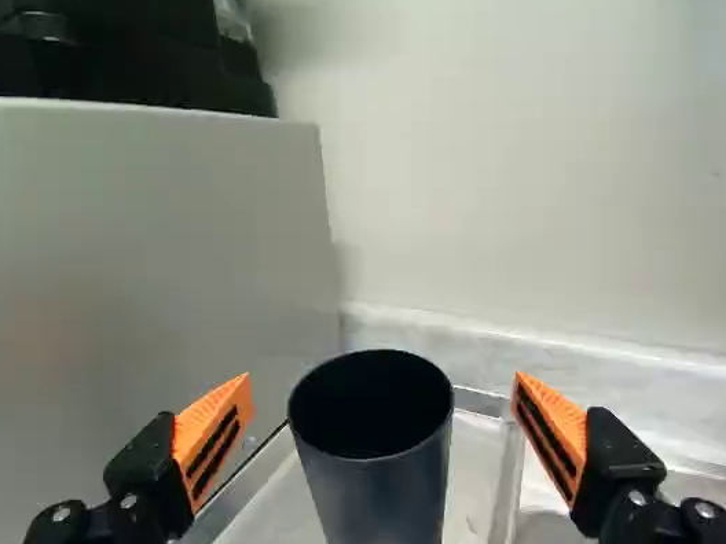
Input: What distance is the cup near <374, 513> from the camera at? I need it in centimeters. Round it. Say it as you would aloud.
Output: Fourteen centimetres.
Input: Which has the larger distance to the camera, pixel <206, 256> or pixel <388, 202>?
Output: Pixel <388, 202>.
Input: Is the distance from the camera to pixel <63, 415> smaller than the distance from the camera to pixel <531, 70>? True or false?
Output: True.
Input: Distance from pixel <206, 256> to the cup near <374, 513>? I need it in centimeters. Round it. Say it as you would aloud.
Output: Twenty-one centimetres.
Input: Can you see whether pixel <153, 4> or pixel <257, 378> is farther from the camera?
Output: Pixel <257, 378>.
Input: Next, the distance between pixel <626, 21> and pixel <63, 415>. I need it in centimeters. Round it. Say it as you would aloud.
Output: Forty-nine centimetres.
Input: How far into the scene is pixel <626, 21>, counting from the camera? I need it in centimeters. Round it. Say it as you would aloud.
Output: Twenty-eight centimetres.
